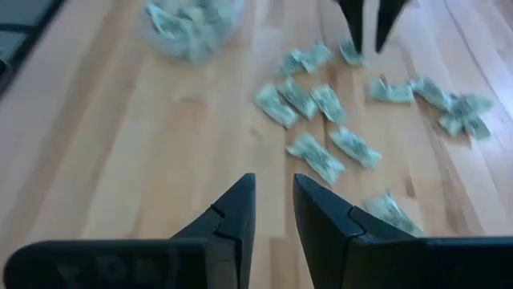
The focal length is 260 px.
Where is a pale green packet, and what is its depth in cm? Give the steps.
Position in the image: (282, 113)
Opposite edges: (260, 90), (294, 124)
Apparent size = sqrt((294 - 260)^2 + (124 - 90)^2) = 48 px
Physical size: about 5.7 cm
Distance from the camera = focal length * physical size / apparent size = 260 * 5.7 / 48 = 30.9 cm
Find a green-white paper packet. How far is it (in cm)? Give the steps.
Position in the image: (307, 148)
Opposite edges: (295, 139), (337, 177)
Apparent size = sqrt((337 - 295)^2 + (177 - 139)^2) = 57 px
Physical size: about 5.7 cm
Distance from the camera = focal length * physical size / apparent size = 260 * 5.7 / 57 = 26.0 cm
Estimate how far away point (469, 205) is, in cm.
25.5
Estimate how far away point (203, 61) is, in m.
0.332
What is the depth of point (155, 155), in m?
0.265
